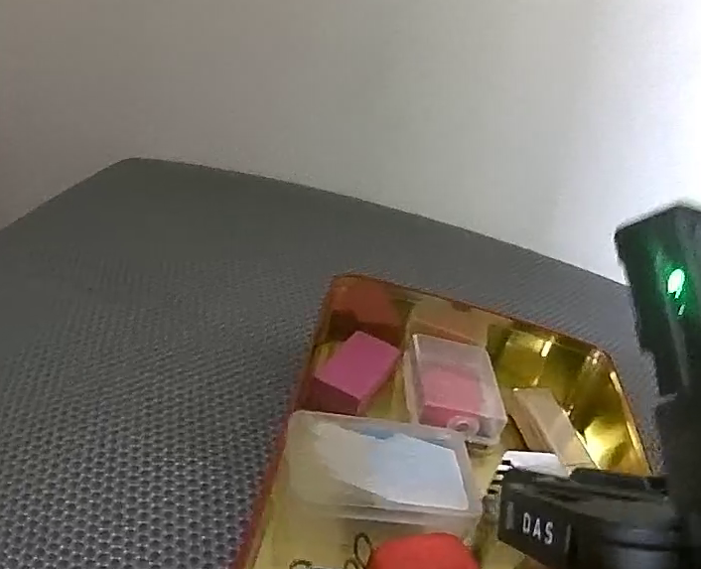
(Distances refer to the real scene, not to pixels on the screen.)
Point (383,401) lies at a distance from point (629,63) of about 15.9 inches.
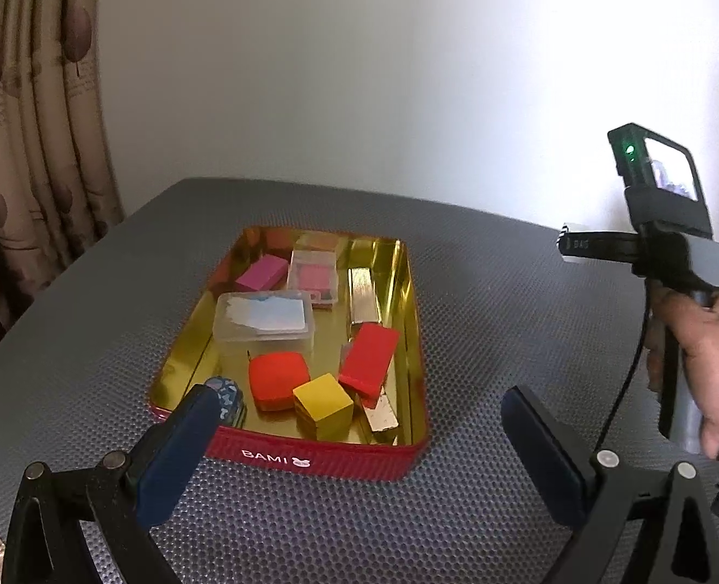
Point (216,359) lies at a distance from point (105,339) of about 5.8 inches.
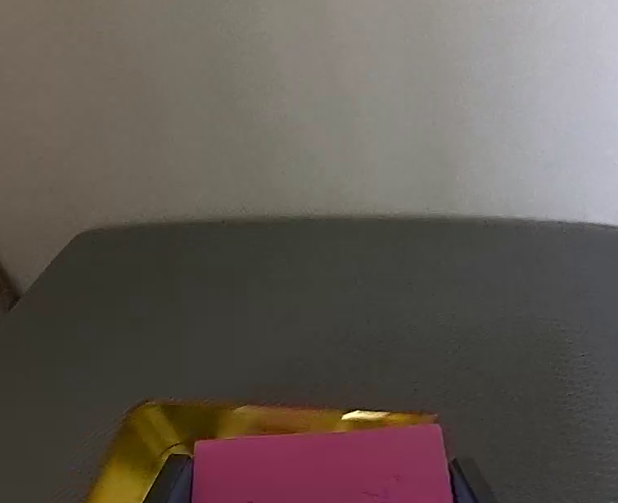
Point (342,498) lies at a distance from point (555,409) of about 9.3 inches.
